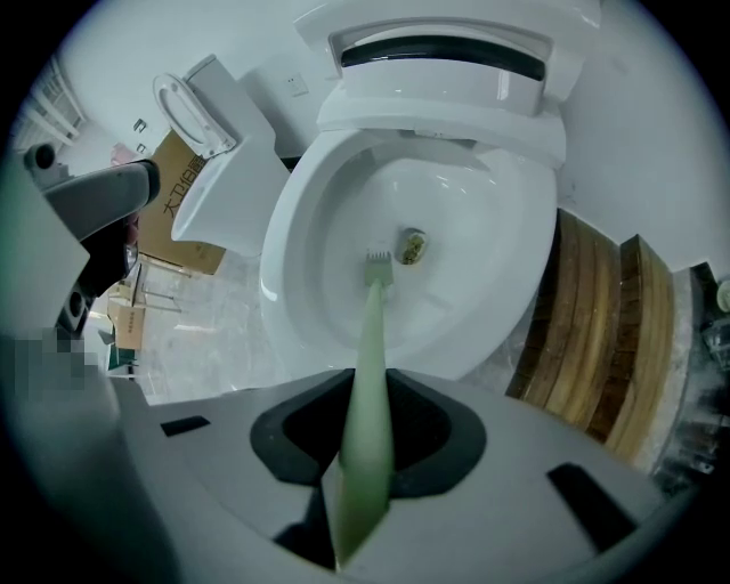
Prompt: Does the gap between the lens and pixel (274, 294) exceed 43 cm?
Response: no

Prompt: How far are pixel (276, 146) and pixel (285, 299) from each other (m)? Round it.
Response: 1.02 m

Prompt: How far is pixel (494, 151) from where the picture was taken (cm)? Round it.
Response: 18 cm

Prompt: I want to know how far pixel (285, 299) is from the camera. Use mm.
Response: 202 mm

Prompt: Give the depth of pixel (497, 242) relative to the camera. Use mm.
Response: 176 mm

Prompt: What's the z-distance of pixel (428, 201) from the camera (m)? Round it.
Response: 0.35 m

